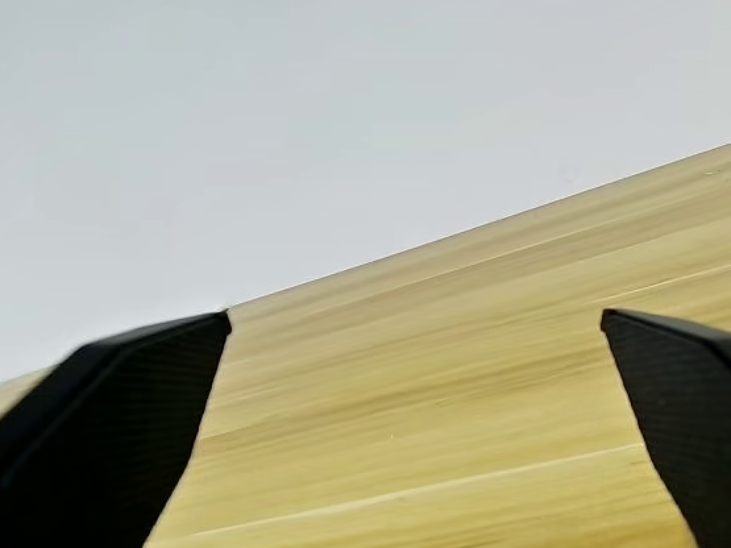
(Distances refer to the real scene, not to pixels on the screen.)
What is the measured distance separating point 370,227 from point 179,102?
32.2 centimetres

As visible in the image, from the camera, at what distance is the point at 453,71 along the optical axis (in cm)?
57.0

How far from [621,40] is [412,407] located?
56.2 cm

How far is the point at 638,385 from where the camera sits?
0.074m

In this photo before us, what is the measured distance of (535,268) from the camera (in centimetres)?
46.3

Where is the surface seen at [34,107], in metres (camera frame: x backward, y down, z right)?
(-0.607, -0.235, -0.470)

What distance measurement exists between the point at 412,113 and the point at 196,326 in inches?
22.57

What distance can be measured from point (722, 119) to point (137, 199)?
2.857 ft

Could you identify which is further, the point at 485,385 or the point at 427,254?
the point at 427,254

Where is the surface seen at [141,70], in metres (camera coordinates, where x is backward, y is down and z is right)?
(-0.592, -0.280, -0.309)

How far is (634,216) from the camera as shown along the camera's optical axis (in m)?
0.487

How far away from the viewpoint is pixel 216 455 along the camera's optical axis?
0.361m

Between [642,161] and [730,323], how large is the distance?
401mm

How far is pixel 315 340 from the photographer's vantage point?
0.502 metres

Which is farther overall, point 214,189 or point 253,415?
point 214,189

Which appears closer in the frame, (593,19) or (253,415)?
(253,415)

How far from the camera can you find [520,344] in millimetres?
343

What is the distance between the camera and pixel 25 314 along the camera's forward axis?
0.704m

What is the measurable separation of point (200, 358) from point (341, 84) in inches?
22.71

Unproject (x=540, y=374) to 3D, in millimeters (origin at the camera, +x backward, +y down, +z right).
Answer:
(-303, 79, 138)

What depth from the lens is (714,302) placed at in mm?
299
